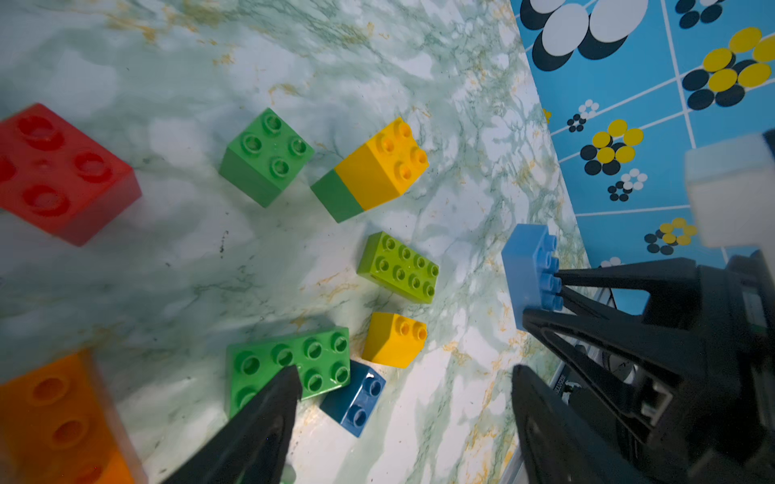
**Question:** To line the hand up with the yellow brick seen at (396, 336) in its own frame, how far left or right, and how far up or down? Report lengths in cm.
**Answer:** In the gripper's frame, pointing the fingers straight at the yellow brick seen at (396, 336) calls for a shift of 0.2 cm to the left and 5.7 cm down.

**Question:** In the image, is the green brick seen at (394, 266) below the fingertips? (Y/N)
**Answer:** N.

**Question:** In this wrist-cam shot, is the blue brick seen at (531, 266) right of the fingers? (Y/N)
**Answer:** Y.

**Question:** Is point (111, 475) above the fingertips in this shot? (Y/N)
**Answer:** N.

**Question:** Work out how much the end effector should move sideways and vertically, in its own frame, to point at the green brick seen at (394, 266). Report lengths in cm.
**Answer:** To line the gripper up with the green brick seen at (394, 266) in its own frame, it should move 0.4 cm to the left and 2.9 cm down.

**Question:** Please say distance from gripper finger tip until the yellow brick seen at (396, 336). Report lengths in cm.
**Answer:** Distance is 9.0 cm.

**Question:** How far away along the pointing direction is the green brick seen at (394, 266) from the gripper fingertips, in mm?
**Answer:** That'd be 108 mm.

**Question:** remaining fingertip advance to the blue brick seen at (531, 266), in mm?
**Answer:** The blue brick seen at (531, 266) is 66 mm ahead.

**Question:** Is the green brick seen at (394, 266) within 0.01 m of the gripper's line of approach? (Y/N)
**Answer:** N.

